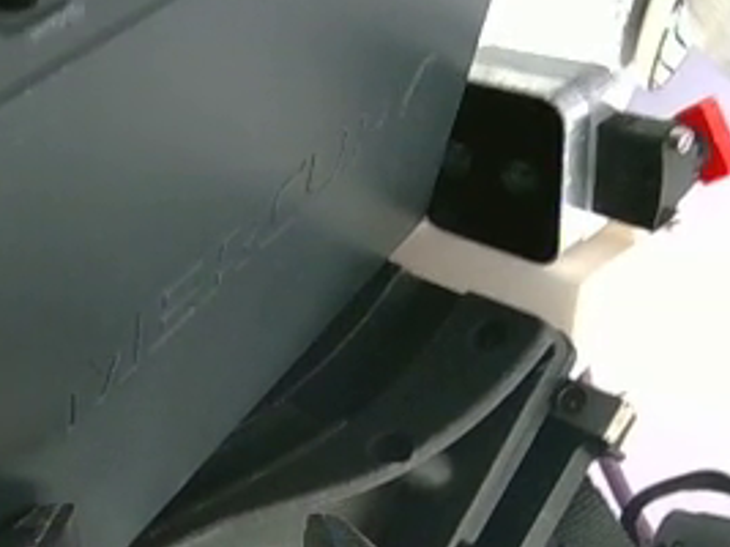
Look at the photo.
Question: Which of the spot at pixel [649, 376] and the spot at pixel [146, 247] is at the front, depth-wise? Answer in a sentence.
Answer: Looking at the spot at pixel [649, 376] and the spot at pixel [146, 247], what sits nearer the lens is the spot at pixel [146, 247].

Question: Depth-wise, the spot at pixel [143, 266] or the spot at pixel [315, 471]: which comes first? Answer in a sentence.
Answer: Between the spot at pixel [315, 471] and the spot at pixel [143, 266], the nearer to the camera turns out to be the spot at pixel [143, 266].

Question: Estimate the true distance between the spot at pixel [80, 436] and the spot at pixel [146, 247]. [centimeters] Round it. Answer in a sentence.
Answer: The direct distance between the spot at pixel [80, 436] and the spot at pixel [146, 247] works out to 3 centimeters.

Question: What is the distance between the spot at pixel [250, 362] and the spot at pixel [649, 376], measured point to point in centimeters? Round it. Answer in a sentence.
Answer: The direct distance between the spot at pixel [250, 362] and the spot at pixel [649, 376] works out to 62 centimeters.

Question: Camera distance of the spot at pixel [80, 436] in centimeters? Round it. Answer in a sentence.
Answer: The picture puts the spot at pixel [80, 436] at a depth of 14 centimeters.

